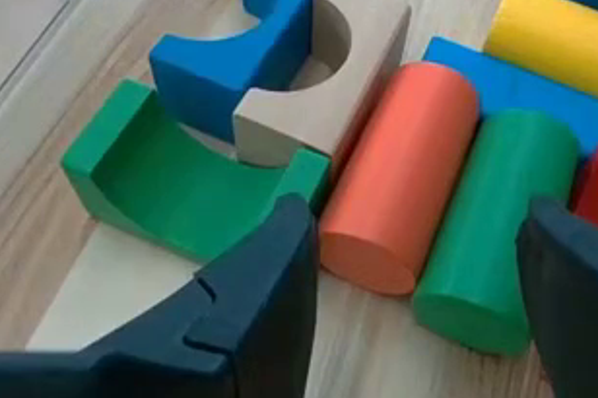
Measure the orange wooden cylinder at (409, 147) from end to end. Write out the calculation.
Physical size ≈ 6.3 cm
Opposite edges: (355, 284), (442, 66)
Size in pixels = √((442 - 355)² + (284 - 66)²) = 235 px
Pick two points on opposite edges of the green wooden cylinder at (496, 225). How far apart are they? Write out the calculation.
Physical size ≈ 6.3 cm
Opposite edges: (464, 344), (528, 112)
Size in pixels = √((528 - 464)² + (344 - 112)²) = 241 px
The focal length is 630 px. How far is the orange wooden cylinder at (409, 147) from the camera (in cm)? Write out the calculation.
Depth = focal length · physical size / size in pixels = 630 · 6.3 / 235 = 16.9 cm
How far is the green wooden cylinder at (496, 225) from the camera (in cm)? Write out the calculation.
Depth = focal length · physical size / size in pixels = 630 · 6.3 / 241 = 16.5 cm
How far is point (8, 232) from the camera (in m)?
0.165
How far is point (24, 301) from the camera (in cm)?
15.6
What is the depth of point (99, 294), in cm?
15.9
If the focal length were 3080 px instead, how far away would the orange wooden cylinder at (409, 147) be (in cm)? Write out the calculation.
Depth = focal length · physical size / size in pixels = 3080 · 6.3 / 235 = 82.6 cm
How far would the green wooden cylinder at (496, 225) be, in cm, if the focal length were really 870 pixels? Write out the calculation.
Depth = focal length · physical size / size in pixels = 870 · 6.3 / 241 = 22.7 cm
